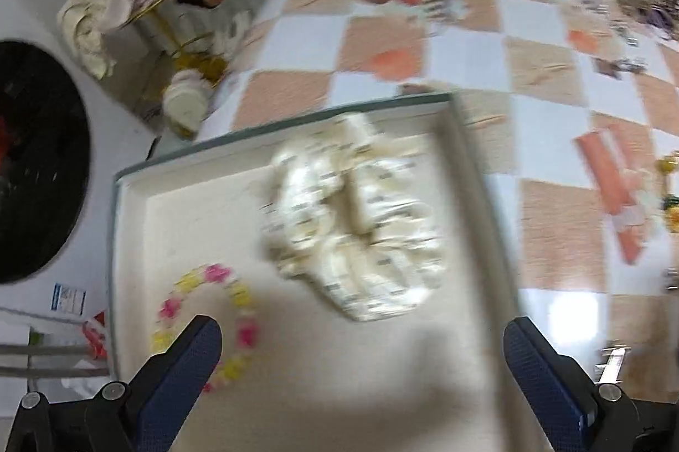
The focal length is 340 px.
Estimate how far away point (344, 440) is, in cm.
15.0
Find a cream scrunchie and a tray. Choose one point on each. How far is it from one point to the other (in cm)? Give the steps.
Cream scrunchie: at (372, 253), depth ≈ 15.4 cm
Tray: at (393, 438), depth ≈ 14.9 cm
Offset in the image plane ≈ 9.7 cm
Depth offset = 15.4 − 14.9 = 0.5 cm
Total distance = √(offset in the image plane² + depth offset²) = √(9.7² + 0.5²) = 9.7 cm
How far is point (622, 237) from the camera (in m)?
0.17
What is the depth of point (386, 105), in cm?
17.6
